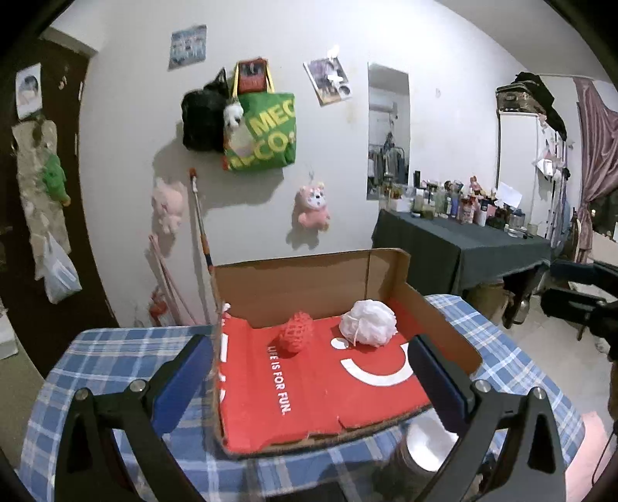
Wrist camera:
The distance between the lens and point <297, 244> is 135.4 centimetres.
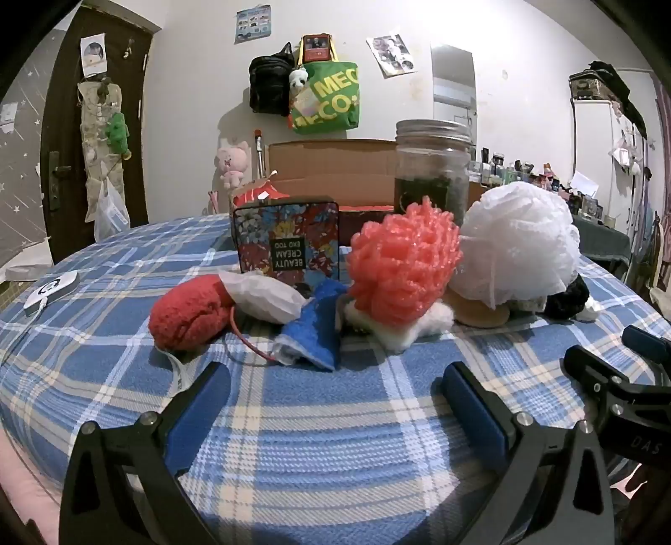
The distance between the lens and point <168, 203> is 127.1 centimetres.
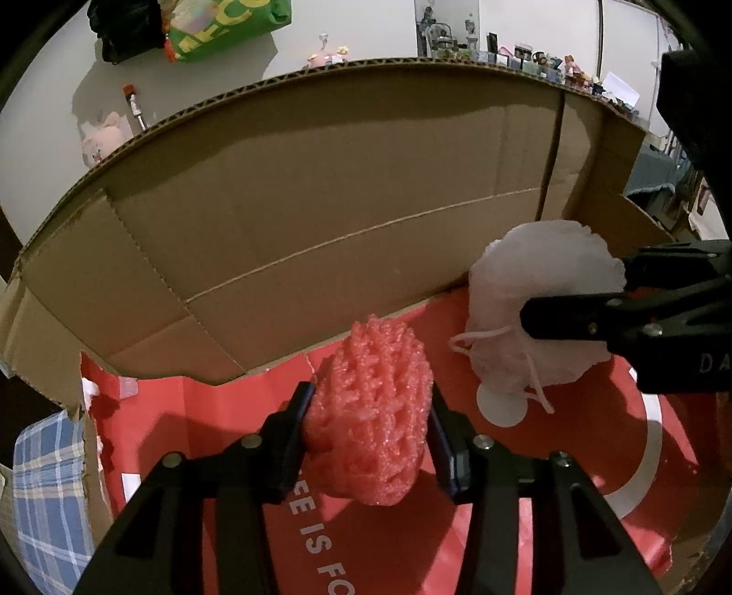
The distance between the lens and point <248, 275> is 11.0 centimetres.
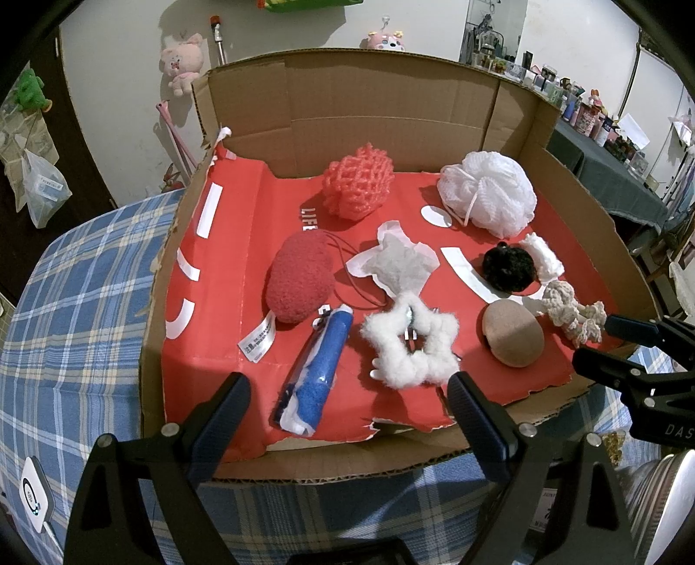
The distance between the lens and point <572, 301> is 15.9 centimetres.
